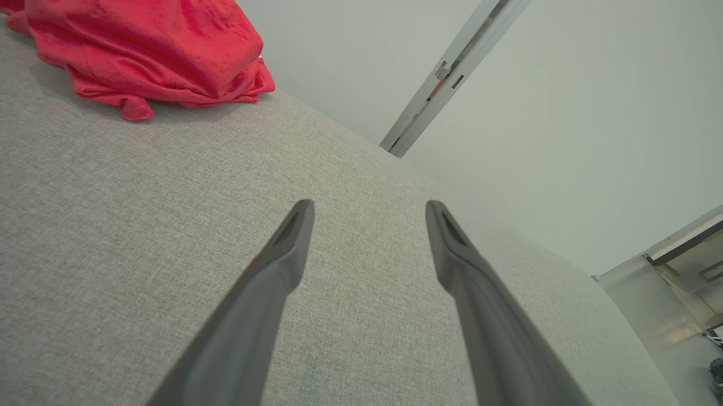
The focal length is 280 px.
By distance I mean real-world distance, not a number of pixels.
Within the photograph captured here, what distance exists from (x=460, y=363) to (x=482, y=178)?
0.66 m

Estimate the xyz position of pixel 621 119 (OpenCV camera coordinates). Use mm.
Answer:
(656, -187, 671)

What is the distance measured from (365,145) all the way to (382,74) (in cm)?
30.2

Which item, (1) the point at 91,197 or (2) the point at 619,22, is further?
(2) the point at 619,22

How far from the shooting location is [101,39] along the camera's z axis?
0.19m

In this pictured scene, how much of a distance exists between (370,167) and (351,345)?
227 millimetres

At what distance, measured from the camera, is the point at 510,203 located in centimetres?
84.3

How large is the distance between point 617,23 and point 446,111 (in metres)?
0.39

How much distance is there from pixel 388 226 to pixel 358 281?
0.275ft

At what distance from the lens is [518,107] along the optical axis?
669 mm

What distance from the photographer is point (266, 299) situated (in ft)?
0.23

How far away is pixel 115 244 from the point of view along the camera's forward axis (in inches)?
6.15

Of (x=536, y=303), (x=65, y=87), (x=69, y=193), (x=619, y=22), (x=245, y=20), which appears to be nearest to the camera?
(x=69, y=193)

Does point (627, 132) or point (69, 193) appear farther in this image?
point (627, 132)

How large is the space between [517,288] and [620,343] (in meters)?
0.26

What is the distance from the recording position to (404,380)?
19.2 centimetres

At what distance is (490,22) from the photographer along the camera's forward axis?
575 millimetres

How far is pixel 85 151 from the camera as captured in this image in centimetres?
18.1

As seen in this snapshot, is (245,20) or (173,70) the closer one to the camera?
(173,70)

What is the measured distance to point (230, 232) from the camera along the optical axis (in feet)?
0.65

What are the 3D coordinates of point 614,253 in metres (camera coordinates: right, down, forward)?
(0.904, 0.215, 0.950)

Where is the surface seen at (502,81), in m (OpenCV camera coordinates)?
(0.328, -0.263, 0.636)

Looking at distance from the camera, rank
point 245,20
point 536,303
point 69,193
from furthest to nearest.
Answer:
point 536,303, point 245,20, point 69,193
